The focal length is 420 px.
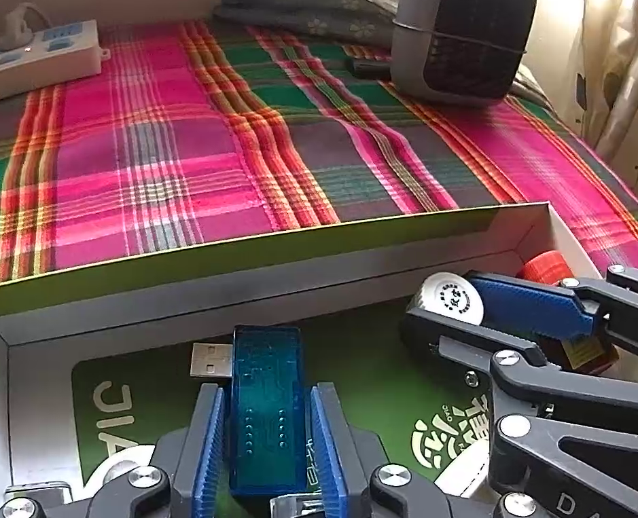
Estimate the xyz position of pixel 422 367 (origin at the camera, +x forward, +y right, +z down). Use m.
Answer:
(0.151, 0.040, 0.040)

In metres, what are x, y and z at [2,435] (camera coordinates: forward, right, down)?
(0.095, -0.098, 0.055)

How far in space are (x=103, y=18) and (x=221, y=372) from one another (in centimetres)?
37.1

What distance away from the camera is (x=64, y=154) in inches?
7.52

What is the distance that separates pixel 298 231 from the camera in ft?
0.444

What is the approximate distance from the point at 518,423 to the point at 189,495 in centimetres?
7.1

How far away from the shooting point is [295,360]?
0.125 meters

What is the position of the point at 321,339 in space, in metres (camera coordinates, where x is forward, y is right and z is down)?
(0.150, 0.001, 0.029)

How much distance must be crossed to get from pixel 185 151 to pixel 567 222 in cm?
24.4

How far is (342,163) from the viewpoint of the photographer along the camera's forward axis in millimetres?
229

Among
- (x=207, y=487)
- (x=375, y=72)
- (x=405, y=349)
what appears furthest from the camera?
(x=375, y=72)

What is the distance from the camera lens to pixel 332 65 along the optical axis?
1.073ft

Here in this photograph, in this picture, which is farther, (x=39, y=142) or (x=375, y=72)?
(x=375, y=72)

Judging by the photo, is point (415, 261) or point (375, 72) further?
point (375, 72)

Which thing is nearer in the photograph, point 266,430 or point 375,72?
point 266,430

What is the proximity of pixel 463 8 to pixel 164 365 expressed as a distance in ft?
0.958

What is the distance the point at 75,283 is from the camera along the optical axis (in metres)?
0.113

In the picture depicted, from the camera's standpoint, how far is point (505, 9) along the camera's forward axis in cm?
25.3

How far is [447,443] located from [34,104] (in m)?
0.309

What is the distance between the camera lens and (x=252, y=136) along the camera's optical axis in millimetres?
226

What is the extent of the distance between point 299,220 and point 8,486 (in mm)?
160

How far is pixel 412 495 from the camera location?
71mm

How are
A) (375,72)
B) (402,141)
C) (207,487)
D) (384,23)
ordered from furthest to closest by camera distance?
(384,23)
(375,72)
(402,141)
(207,487)
